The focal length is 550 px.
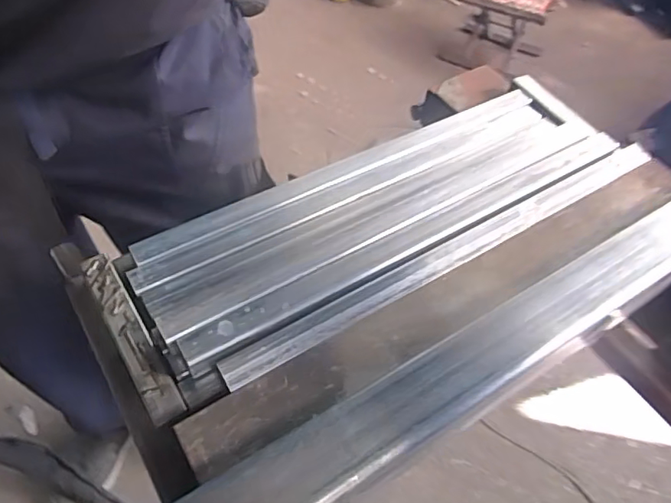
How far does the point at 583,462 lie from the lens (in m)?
1.20

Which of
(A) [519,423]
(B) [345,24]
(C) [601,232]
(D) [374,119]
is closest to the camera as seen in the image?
(C) [601,232]

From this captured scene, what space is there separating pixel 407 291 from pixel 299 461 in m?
0.14

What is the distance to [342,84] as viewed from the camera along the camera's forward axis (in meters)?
1.92

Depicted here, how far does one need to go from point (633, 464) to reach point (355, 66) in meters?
1.52

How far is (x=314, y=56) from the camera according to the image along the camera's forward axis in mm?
1984

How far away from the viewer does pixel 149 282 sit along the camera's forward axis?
35.7 cm

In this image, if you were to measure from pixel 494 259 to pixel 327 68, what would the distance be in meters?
1.72

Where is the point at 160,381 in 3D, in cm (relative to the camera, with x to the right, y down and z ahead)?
(-10.2, 7.6, 32.0)

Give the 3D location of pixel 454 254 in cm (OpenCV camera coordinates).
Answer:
(8.0, 0.2, 36.8)

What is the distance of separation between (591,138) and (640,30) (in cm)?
224.4

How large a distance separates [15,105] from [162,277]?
19.3cm

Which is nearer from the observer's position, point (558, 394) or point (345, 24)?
point (558, 394)

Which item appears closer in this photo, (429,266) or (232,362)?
(232,362)

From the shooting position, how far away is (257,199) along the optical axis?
0.42m

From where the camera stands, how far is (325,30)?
7.095 ft

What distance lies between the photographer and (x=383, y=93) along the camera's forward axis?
1.90m

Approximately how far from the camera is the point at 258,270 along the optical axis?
36.2 cm

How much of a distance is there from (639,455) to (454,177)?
1.12 meters

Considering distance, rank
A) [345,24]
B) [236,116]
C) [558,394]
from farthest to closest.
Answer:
[345,24], [558,394], [236,116]

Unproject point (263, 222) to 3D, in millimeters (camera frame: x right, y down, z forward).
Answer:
(-53, -22, 402)

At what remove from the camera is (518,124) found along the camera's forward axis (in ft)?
1.61

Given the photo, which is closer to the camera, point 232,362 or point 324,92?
point 232,362
